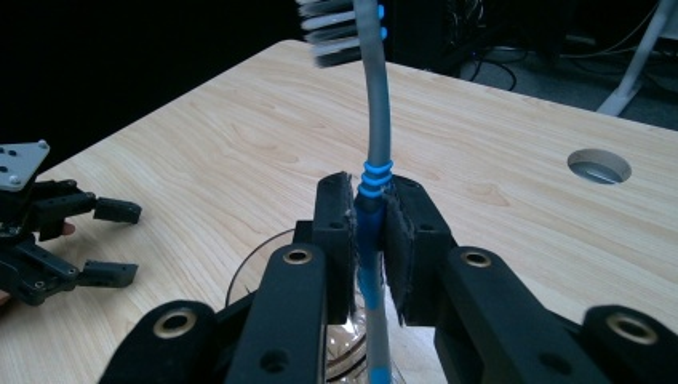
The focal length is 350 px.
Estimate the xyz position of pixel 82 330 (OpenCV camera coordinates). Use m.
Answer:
(-0.210, 0.114, 0.283)

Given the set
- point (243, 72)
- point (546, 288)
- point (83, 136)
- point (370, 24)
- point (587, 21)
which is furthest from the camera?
point (587, 21)

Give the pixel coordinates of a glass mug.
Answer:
[346, 346]

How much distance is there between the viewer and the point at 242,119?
0.476 m

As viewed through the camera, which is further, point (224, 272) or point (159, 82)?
point (159, 82)

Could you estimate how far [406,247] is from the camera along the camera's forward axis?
0.256 ft

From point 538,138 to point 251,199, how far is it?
304mm

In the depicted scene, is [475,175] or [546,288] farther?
[475,175]

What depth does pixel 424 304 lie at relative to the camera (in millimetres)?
80

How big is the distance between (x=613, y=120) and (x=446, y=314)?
0.400 meters

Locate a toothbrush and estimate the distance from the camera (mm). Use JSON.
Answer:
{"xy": [376, 127], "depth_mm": 88}

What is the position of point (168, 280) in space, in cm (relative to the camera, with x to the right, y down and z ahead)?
(-15.0, 7.9, 30.7)

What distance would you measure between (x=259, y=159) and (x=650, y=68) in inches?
72.93

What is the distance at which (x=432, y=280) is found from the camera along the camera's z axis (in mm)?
78

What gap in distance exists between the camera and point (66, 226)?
33.5cm

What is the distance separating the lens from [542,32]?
4.827ft

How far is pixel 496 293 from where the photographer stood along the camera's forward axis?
0.061 metres

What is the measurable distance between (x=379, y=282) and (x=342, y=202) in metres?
0.032

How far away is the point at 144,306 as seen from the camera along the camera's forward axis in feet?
0.956
